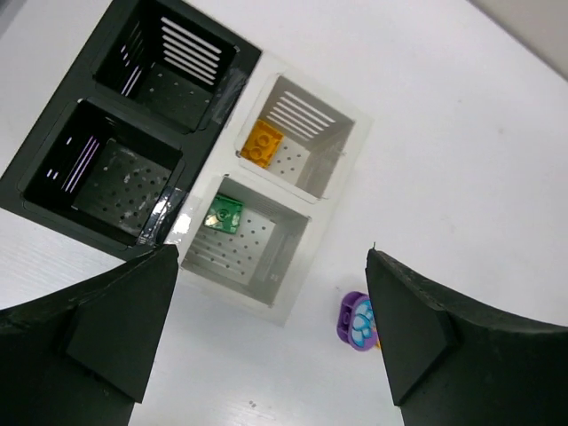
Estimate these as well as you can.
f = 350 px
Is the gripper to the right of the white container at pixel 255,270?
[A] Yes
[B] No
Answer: [A]
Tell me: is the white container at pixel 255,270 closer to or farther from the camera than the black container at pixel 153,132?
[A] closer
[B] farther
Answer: [B]
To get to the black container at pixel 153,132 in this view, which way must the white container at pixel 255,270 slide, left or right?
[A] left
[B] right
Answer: [A]
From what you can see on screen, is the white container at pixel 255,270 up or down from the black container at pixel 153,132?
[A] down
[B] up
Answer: [A]
